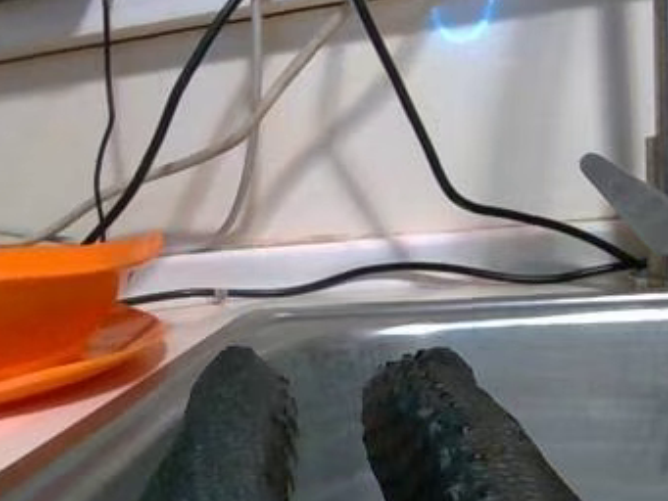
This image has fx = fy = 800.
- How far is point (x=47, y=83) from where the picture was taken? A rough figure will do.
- 63 centimetres
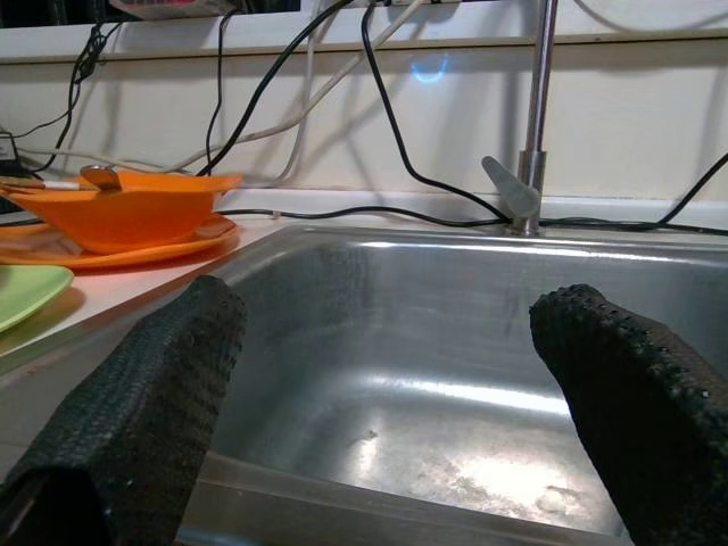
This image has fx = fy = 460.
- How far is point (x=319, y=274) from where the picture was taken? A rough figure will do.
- 47 centimetres
